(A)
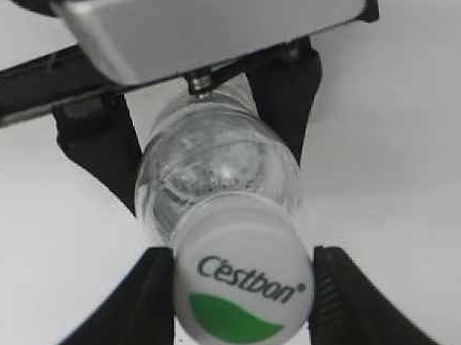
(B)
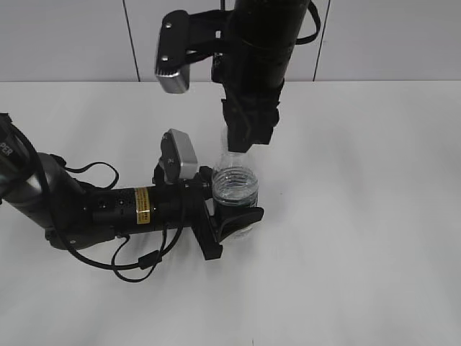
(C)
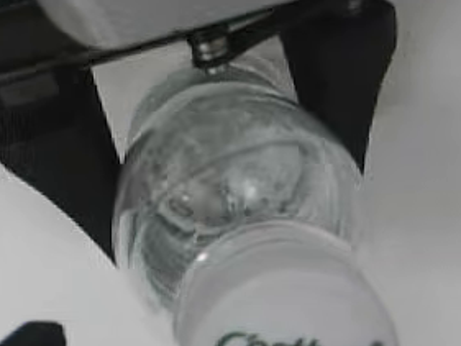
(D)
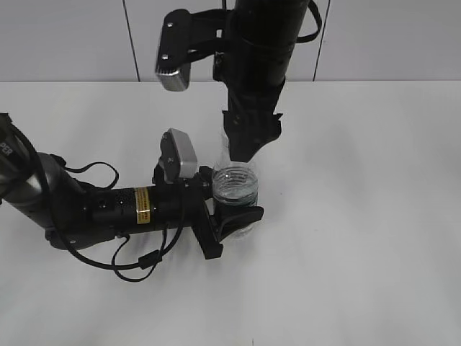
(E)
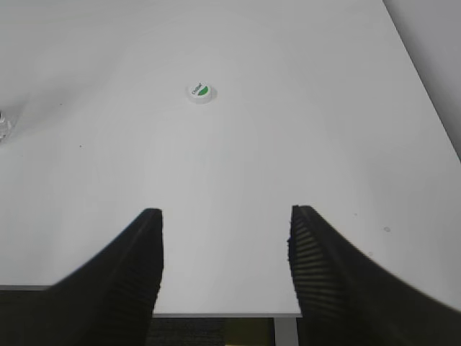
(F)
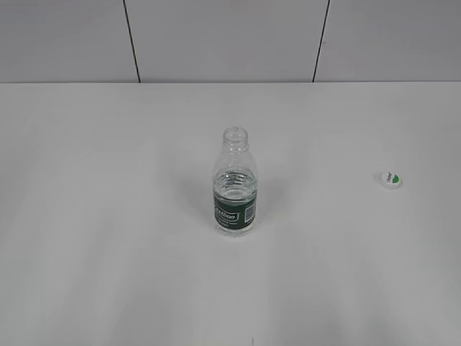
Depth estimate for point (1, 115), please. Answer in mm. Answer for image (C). Somewhere near 198 mm.
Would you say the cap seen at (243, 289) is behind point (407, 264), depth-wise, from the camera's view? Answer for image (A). no
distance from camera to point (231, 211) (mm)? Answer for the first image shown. Roughly 114 mm.
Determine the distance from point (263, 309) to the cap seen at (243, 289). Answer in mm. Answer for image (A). It's about 6 mm.
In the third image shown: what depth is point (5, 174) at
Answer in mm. It's roughly 281 mm from the lens.
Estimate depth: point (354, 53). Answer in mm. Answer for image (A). 283 mm or so.
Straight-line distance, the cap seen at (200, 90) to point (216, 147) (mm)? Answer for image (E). Roughly 89 mm.
